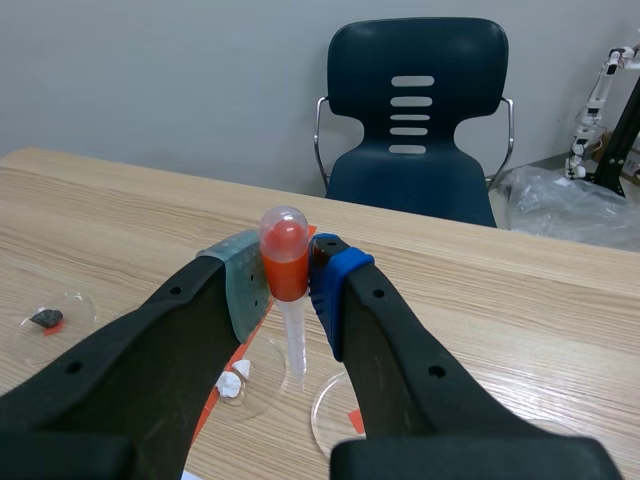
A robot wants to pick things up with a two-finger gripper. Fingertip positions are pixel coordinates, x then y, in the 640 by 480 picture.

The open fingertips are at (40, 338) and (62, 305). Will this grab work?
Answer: Yes

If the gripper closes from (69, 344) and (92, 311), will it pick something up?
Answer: No

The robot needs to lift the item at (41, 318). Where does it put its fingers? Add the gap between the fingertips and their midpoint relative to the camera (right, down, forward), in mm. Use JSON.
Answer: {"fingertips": [[40, 336], [57, 307]], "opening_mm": 40, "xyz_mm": [-326, 98, 454]}

